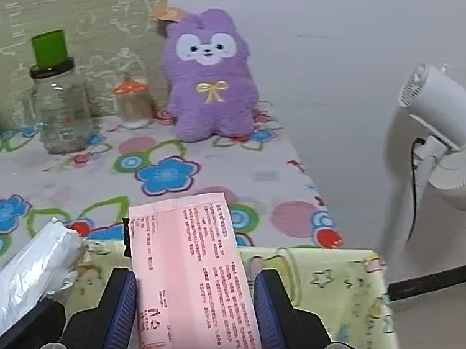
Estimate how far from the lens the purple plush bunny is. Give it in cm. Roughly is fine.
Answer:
54 centimetres
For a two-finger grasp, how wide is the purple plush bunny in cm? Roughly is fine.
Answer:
12 centimetres
